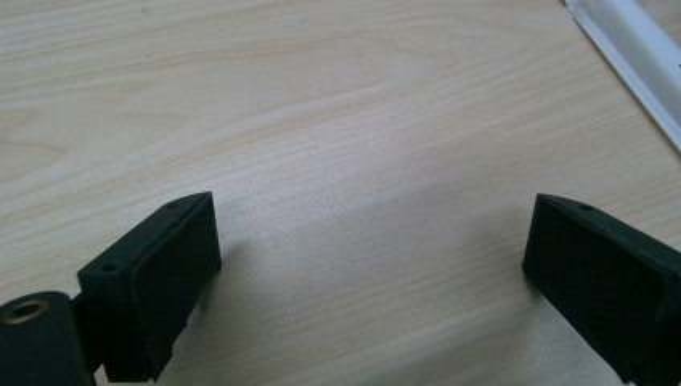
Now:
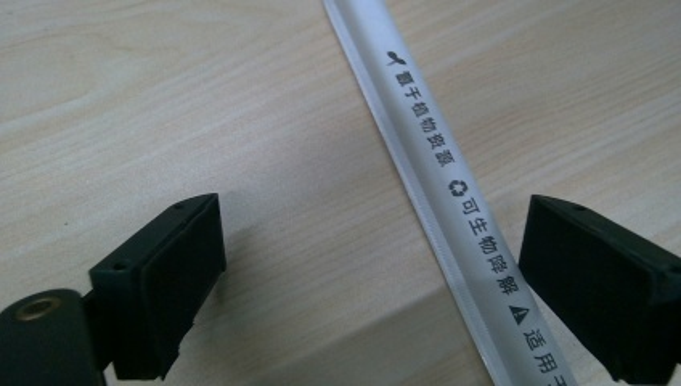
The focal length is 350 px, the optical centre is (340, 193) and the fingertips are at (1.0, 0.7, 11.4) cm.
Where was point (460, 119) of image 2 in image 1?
out of view
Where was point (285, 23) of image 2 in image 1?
[547, 41]
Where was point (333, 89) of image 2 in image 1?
[608, 97]
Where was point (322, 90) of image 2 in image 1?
[597, 98]
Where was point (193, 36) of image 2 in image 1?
[465, 45]
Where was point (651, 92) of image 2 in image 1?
out of view
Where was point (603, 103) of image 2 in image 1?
out of view
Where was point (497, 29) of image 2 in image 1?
out of view
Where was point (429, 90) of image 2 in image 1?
out of view
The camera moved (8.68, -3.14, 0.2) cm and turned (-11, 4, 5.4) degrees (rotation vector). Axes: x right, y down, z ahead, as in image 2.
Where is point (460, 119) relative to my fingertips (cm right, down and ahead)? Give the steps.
Match in image 1: out of view, so can't triangulate
Depth by eye ~ 11.9 cm
Right of the camera = (x - centre x) * depth / focal length = (460 - 340) * 11.9 / 350 = 4.1 cm
Down from the camera = (y - centre y) * depth / focal length = (119 - 193) * 11.9 / 350 = -2.5 cm
Offset = (right, down, depth) - fingertips = (4.1, -2.5, 11.9) - (1.0, 0.7, 11.4) = (3.1, -3.2, 0.5) cm
Between the fingers? no
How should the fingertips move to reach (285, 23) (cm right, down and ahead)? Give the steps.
Match in image 1: (547, 41)
Lens distortion: small
Corrected for the turn = (547, 41) rotated by (11, -4, -5.4) degrees = (517, -59)
Disparity in x = 517 - 285 = 232 px
Pixels from centre = 517 - 340 = 177 px
Depth = (focal length * move right - pixels from centre * move ahead) / disparity = (350 * 8.68 - 177 * 0.2) / 232 = (3038 - 35.4) / 232 = 3002.6 / 232 = 12.9 cm
Right of the camera = (x - centre x) * depth / focal length = (285 - 340) * 12.9 / 350 = -2.0 cm
Down from the camera = (y - centre y) * depth / focal length = (23 - 193) * 12.9 / 350 = -6.3 cm
Offset = (right, down, depth) - fingertips = (-2.0, -6.3, 12.9) - (1.0, 0.7, 11.4) = (-3.0, -7.0, 1.5) cm
Between the fingers? no
